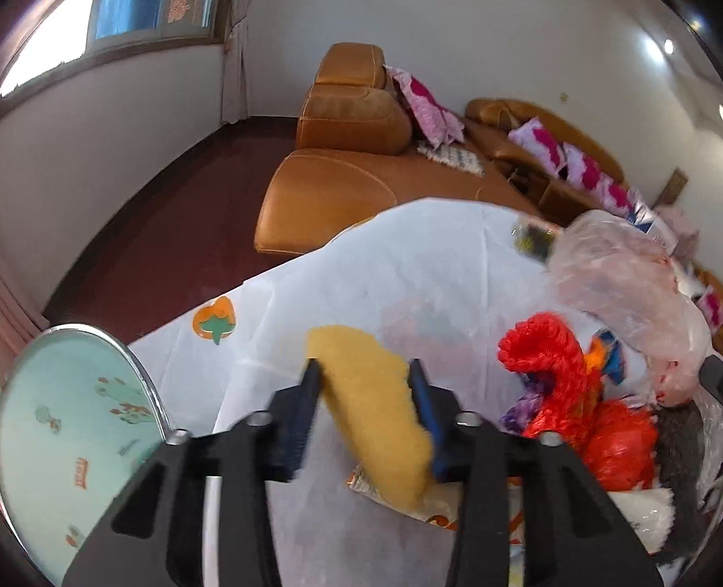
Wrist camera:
1. Okay, how far behind the spot at pixel x=556, y=347 does the spot at pixel x=476, y=127 sit?
Something like 1.630 m.
2. How far away does the spot at pixel x=545, y=184 sit from the point where this was shot?
Estimated at 1.501 m.
3. What distance separates the spot at pixel x=367, y=315 from the camera?
I'd estimate 0.168 m.
4. Depth of the spot at pixel x=284, y=516 from the viewer?
The spot at pixel x=284, y=516 sits about 0.087 m away.
5. is the spot at pixel x=480, y=172 nearer to camera compared to the spot at pixel x=208, y=306
No
6. Let me check the distance from the spot at pixel x=480, y=172 to the spot at pixel x=545, y=184.
I get 0.845 m.
7. How much distance lies between the spot at pixel x=476, y=127 and the spot at pixel x=208, y=306, point to point?
Roughly 2.144 m in a straight line.
8. How far do you reckon the spot at pixel x=367, y=315 is from the spot at pixel x=284, y=516?
Best guess: 0.119 m.
